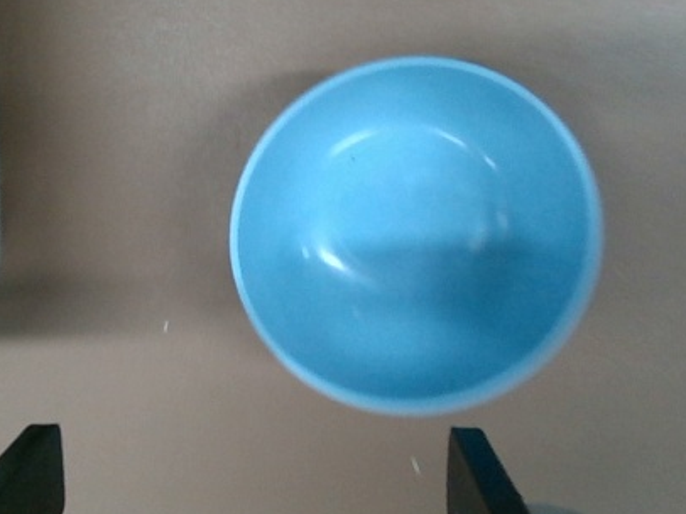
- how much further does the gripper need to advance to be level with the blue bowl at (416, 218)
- 104 millimetres.
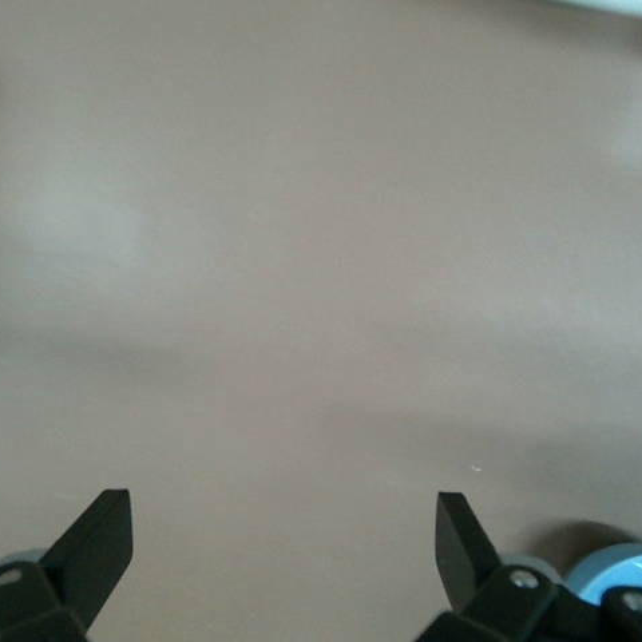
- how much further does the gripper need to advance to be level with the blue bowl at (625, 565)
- 220 millimetres.
